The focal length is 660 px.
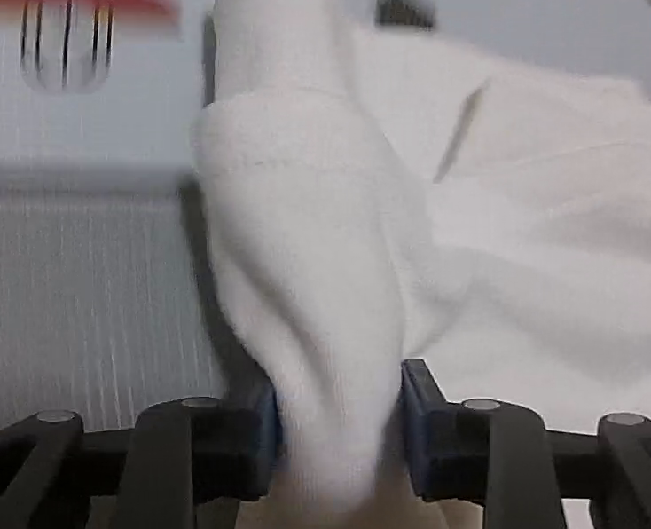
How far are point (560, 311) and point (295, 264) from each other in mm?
83

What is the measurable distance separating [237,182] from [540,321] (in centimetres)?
9.2

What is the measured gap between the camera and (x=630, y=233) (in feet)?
0.627

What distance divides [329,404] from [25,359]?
0.291 feet

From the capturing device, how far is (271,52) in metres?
0.170

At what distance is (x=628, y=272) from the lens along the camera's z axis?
19.2cm

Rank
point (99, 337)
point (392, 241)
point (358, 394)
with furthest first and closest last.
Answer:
point (99, 337) > point (392, 241) > point (358, 394)

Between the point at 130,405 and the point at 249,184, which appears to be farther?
the point at 130,405

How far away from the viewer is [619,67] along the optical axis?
31.6 centimetres

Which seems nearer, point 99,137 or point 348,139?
point 348,139

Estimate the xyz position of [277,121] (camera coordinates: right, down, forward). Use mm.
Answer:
(-12, -35, 158)

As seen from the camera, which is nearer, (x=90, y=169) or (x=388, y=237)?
(x=388, y=237)

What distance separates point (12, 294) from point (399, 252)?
0.108 m

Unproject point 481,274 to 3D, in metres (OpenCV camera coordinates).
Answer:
(0.042, 0.003, 0.174)

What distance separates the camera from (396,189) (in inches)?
6.39

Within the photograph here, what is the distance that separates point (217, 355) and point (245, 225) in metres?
0.056

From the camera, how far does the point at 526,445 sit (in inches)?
3.54

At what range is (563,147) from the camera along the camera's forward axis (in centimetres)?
19.4

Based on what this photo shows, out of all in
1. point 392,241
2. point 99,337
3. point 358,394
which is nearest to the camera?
point 358,394

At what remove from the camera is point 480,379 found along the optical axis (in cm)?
17.5

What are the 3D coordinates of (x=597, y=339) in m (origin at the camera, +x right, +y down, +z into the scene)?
(0.081, 0.023, 0.185)

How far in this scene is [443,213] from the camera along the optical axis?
0.176m
